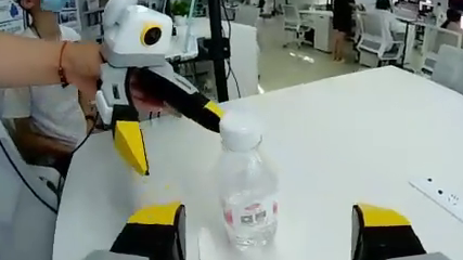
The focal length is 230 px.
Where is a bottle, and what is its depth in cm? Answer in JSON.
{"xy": [247, 182], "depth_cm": 17.5}
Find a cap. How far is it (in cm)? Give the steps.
Location: (241, 130)
Edges: (220, 131), (260, 131)
Size in the image = 260 - 220 = 40 px
Physical size ≈ 3.0 cm
Depth = focal length · physical size / size in the image = 230 · 3.0 / 40 = 17.2 cm
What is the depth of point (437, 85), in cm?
72.1
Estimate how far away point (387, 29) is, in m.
2.492
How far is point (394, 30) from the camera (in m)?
2.610
